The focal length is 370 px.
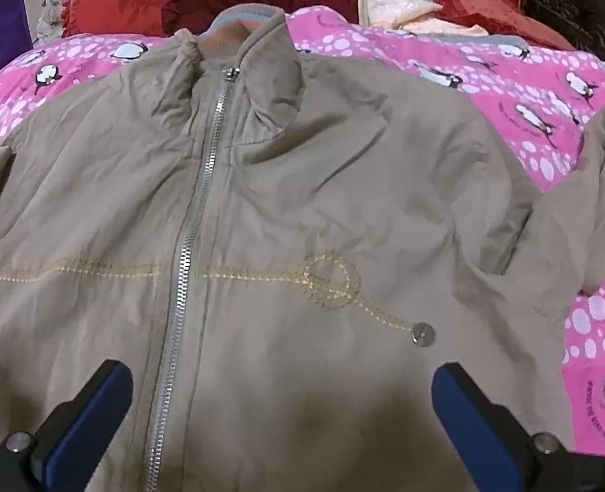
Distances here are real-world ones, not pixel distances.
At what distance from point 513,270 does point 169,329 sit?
20.3 centimetres

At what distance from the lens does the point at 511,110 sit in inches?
12.05

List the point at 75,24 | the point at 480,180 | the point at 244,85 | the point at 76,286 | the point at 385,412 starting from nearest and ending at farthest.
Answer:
the point at 385,412
the point at 76,286
the point at 480,180
the point at 244,85
the point at 75,24

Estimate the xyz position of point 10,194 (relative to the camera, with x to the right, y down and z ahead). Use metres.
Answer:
(-0.251, -0.048, 0.237)

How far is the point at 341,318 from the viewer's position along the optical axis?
0.643 ft

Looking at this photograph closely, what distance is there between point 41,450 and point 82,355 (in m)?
0.135

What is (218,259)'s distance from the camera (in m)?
0.210

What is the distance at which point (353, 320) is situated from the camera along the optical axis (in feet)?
0.644

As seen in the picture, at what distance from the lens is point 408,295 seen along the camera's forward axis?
21.0cm

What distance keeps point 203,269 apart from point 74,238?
0.320 feet

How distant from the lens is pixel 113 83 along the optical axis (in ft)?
0.829

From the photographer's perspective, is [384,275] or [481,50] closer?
[384,275]

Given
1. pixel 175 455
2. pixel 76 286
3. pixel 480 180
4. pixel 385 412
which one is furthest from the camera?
pixel 480 180

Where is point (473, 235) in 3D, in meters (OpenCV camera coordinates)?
(0.102, -0.007, 0.201)

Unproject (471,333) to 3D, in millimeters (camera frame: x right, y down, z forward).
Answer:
(100, 50, 192)

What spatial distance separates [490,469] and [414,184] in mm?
188

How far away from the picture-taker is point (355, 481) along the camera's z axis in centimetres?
14.2

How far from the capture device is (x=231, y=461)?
145mm

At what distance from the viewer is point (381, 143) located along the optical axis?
235mm

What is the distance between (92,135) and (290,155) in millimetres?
158

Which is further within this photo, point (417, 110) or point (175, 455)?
point (417, 110)

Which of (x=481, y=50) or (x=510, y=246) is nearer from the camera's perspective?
(x=510, y=246)

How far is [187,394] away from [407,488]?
11.9cm
